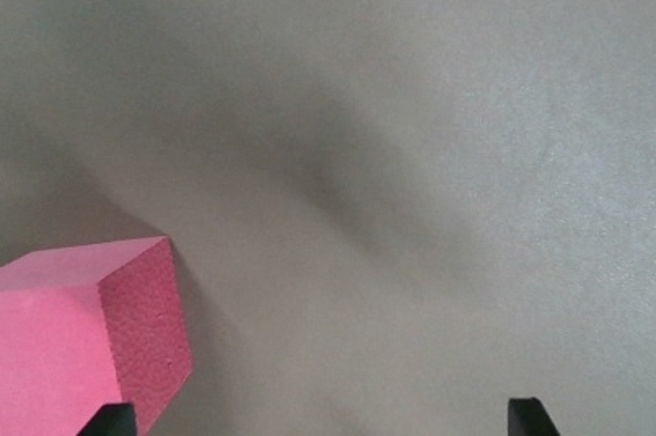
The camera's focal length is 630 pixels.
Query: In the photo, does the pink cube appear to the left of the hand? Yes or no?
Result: Yes
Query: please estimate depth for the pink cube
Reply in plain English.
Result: 20.0 cm or so.
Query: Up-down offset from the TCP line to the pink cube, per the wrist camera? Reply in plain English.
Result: Should be 0.6 cm up.
